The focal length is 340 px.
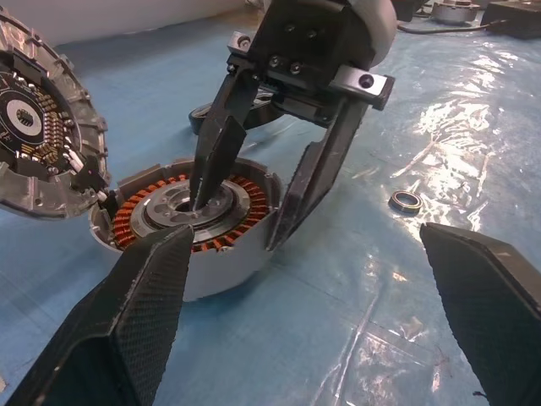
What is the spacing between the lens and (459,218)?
0.676ft

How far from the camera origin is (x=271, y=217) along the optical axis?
0.479ft

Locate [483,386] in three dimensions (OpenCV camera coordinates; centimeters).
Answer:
(4.6, 4.0, 7.3)

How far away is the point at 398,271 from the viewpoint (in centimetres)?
17.2

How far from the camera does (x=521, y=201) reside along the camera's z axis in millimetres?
220

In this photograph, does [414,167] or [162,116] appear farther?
[162,116]

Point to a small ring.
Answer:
(407, 200)

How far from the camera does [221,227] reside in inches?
5.77

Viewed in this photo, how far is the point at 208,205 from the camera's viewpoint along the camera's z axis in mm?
157

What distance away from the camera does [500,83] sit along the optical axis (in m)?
0.400

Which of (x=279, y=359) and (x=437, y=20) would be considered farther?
(x=437, y=20)

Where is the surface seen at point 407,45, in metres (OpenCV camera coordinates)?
(0.214, -0.253, 0.525)

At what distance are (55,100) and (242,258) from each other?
0.108 m

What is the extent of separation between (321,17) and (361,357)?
0.140 meters

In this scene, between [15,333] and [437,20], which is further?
[437,20]

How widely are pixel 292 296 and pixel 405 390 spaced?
5.9cm

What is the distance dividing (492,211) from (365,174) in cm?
8.3

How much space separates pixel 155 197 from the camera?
0.532 feet
